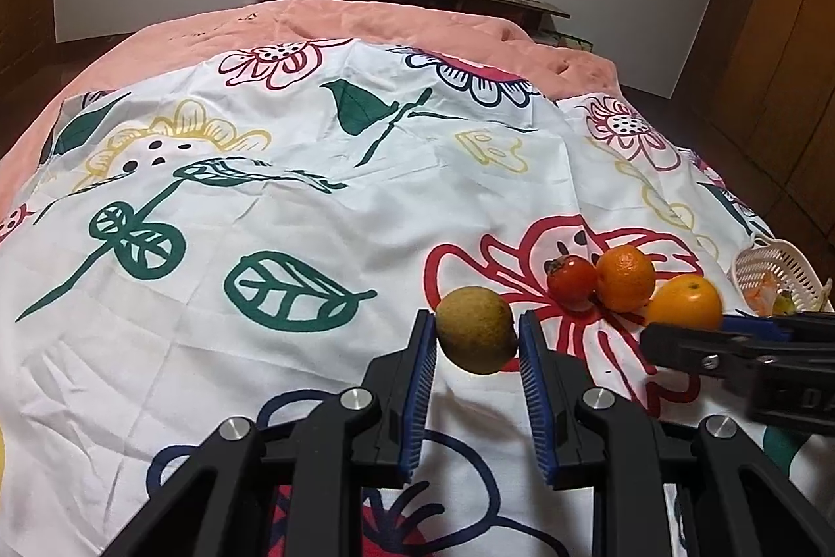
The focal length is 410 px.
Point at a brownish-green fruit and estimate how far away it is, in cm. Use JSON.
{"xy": [476, 330], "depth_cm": 11.4}
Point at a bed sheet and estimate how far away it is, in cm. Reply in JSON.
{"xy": [280, 185], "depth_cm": 19.3}
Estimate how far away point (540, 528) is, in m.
0.107
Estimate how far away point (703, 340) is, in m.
0.128
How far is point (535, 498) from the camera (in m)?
0.117
